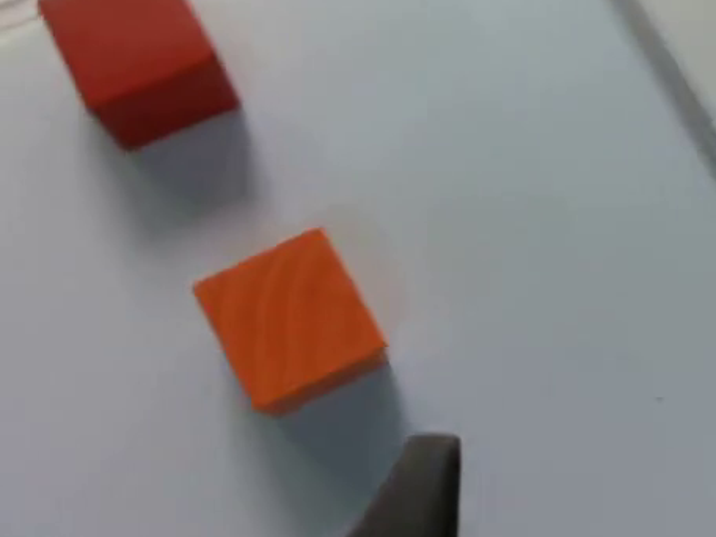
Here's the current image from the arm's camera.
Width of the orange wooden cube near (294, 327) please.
4.7 centimetres
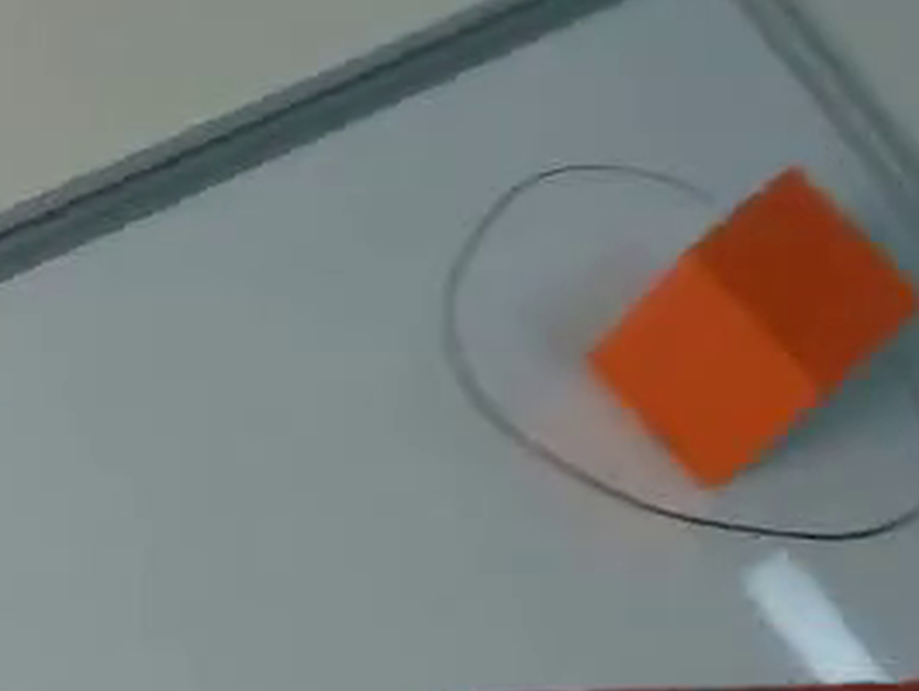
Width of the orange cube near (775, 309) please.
4.9 centimetres
